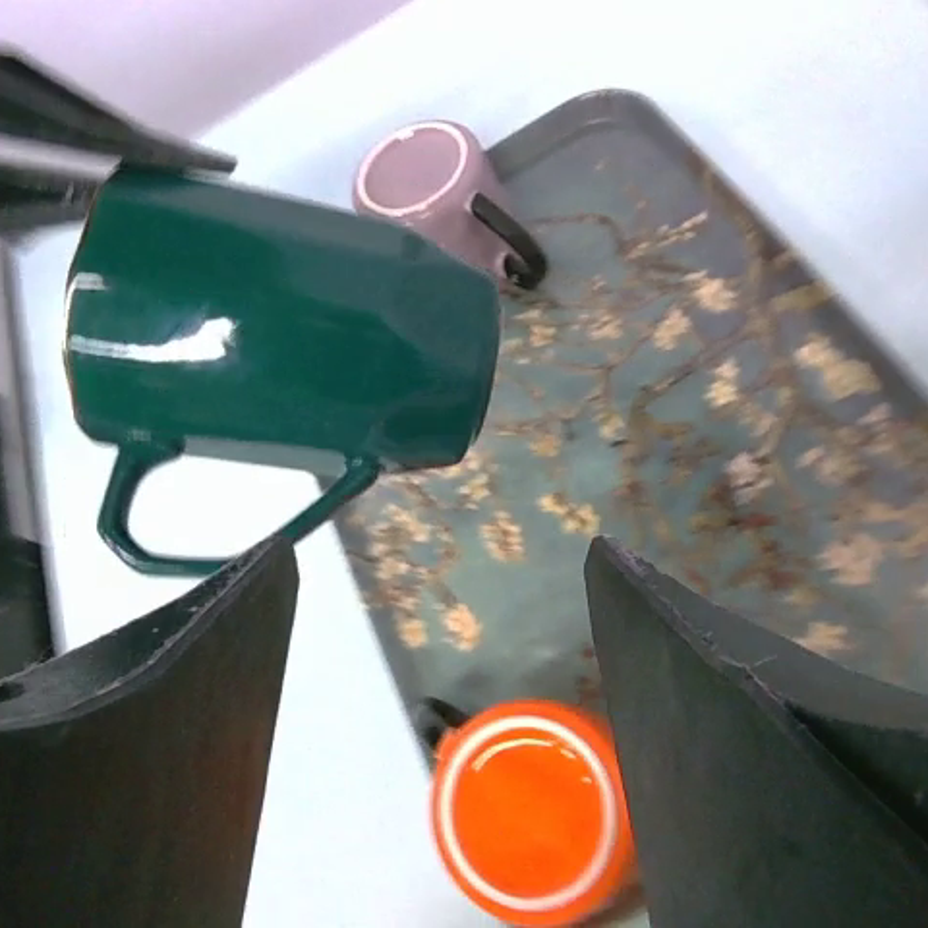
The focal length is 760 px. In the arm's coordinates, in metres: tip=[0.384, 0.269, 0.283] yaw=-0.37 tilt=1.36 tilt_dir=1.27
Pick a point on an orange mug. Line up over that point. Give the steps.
Orange mug: at (528, 812)
Where the gripper would land: (596, 725)
Error right in the picture: about -0.020 m
Error up in the picture: about -0.042 m
Picture right, in the arm's axes = (cos(yaw), sin(yaw)) = (cos(-0.37), sin(-0.37)) = (0.932, -0.362)
Picture up, in the arm's axes = (-sin(yaw), cos(yaw)) = (0.362, 0.932)
Move = error right * picture right + error up * picture up = -0.020 * (0.932, -0.362) + (-0.042) * (0.362, 0.932) = (-0.034, -0.032) m
Goal = tip + move = (0.384, 0.269) + (-0.034, -0.032) = (0.350, 0.237) m
Length of the move = sqrt((-0.034)^2 + (-0.032)^2) = 0.047 m
Already lined up (within 0.02 m)? 0.047 >= 0.02, so no
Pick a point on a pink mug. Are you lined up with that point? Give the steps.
Pink mug: at (426, 178)
Where the gripper would land: (596, 725)
Error right in the picture: about -0.061 m
Error up in the picture: about 0.293 m
Picture right, in the arm's axes = (cos(yaw), sin(yaw)) = (cos(-0.37), sin(-0.37)) = (0.932, -0.362)
Picture up, in the arm's axes = (-sin(yaw), cos(yaw)) = (0.362, 0.932)
Move = error right * picture right + error up * picture up = -0.061 * (0.932, -0.362) + 0.293 * (0.362, 0.932) = (0.049, 0.295) m
Goal = tip + move = (0.384, 0.269) + (0.049, 0.295) = (0.433, 0.564) m
Length of the move = sqrt(0.049^2 + 0.295^2) = 0.299 m
Lined up (within 0.02 m)? 0.299 >= 0.02, so no
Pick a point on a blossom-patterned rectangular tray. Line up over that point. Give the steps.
Blossom-patterned rectangular tray: at (693, 406)
Where the gripper would land: (596, 725)
Error right in the picture: about 0.069 m
Error up in the picture: about 0.164 m
Picture right, in the arm's axes = (cos(yaw), sin(yaw)) = (cos(-0.37), sin(-0.37)) = (0.932, -0.362)
Picture up, in the arm's axes = (-sin(yaw), cos(yaw)) = (0.362, 0.932)
Move = error right * picture right + error up * picture up = 0.069 * (0.932, -0.362) + 0.164 * (0.362, 0.932) = (0.124, 0.128) m
Goal = tip + move = (0.384, 0.269) + (0.124, 0.128) = (0.508, 0.397) m
Length of the move = sqrt(0.124^2 + 0.128^2) = 0.178 m
Already lined up (within 0.02 m)? 0.178 >= 0.02, so no
